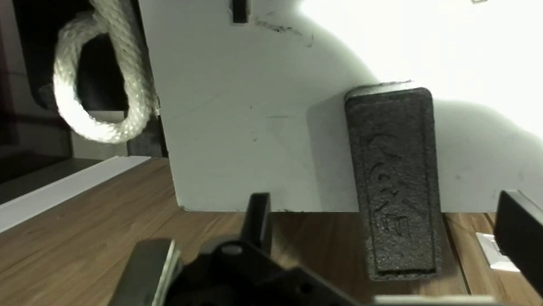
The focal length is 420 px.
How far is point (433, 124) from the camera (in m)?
0.243
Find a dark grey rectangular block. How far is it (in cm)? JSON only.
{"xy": [394, 181], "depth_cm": 25.5}
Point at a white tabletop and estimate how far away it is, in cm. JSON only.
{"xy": [244, 129], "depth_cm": 29.1}
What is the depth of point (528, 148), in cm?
25.8
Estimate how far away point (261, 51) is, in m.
0.272
